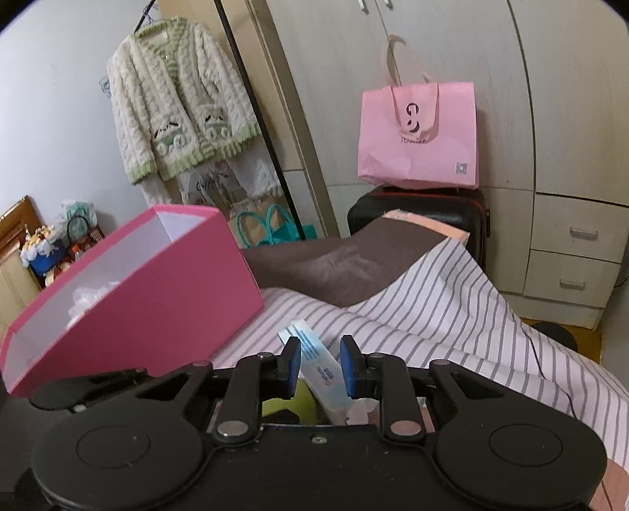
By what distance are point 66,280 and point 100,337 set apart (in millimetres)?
206

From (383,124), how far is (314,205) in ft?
2.108

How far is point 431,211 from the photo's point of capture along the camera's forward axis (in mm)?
648

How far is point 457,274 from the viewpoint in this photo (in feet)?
1.030

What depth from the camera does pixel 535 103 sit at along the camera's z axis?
0.480 m

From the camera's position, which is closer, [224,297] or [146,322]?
[146,322]

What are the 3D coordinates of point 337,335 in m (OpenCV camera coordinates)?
(0.016, 0.047, 0.240)

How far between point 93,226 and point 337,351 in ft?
5.012

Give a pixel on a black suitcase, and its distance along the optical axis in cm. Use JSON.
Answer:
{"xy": [419, 202], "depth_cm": 68.0}

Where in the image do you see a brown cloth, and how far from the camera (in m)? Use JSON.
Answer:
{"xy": [334, 263], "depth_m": 0.377}

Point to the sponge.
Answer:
[292,403]

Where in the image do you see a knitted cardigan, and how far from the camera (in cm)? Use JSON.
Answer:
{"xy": [177, 114], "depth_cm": 85.3}

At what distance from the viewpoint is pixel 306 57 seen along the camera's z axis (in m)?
0.735

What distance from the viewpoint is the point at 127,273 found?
0.350m

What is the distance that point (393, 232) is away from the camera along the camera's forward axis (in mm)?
381

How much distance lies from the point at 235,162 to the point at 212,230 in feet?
3.565

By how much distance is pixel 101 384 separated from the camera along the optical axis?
0.434 ft

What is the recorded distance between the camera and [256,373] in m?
0.089

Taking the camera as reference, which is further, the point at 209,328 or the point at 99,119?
the point at 99,119

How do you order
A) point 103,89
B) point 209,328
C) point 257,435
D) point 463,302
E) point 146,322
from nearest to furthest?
point 257,435
point 146,322
point 209,328
point 463,302
point 103,89

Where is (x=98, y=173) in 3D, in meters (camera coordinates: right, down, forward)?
(-1.165, -0.556, 1.159)
